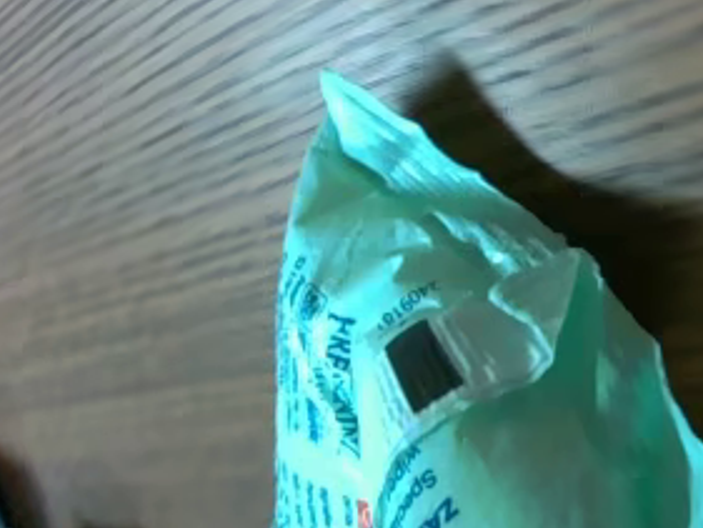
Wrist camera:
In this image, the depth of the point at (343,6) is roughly 4 in.
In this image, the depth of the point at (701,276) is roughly 3 in.
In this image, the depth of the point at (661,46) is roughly 3 in.
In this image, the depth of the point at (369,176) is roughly 4 in.
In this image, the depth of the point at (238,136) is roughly 5 in.
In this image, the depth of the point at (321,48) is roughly 5 in.
